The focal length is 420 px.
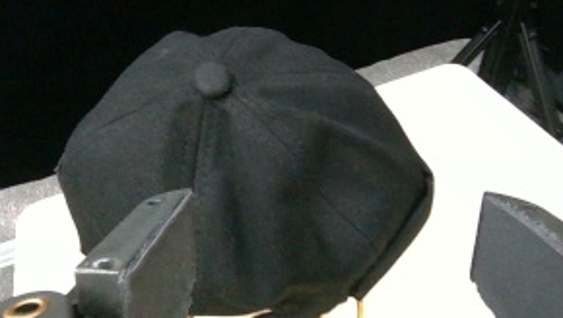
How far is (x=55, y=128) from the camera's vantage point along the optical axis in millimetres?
1119

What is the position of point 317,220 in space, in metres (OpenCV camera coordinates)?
(0.016, 0.028, 0.188)

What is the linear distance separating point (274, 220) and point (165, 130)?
0.060 m

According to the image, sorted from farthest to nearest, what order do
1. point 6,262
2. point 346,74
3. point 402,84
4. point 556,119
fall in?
point 556,119, point 6,262, point 402,84, point 346,74

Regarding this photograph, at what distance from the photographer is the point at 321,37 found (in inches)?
49.46

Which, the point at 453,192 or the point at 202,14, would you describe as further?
the point at 202,14

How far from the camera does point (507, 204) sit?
3.32 inches

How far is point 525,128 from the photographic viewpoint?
49.5 cm

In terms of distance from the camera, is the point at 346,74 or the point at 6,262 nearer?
the point at 346,74

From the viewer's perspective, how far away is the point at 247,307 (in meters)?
0.189

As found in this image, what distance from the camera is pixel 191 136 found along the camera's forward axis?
0.180 metres

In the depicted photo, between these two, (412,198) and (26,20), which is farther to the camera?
(26,20)

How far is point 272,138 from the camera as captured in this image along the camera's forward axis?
179mm

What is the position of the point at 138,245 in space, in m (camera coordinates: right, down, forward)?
(-0.025, 0.015, 0.073)

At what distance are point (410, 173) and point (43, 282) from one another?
38.5 cm

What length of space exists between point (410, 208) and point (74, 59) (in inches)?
39.57

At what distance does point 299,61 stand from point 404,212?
0.301 ft

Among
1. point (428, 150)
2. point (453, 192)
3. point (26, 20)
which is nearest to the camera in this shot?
point (453, 192)

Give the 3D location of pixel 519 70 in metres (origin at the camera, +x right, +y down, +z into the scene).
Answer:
(0.830, -0.307, 1.464)

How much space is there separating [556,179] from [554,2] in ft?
3.581

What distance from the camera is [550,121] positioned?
1345 mm

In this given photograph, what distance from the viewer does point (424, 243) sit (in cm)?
40.5

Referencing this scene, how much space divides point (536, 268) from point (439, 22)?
1.449 metres
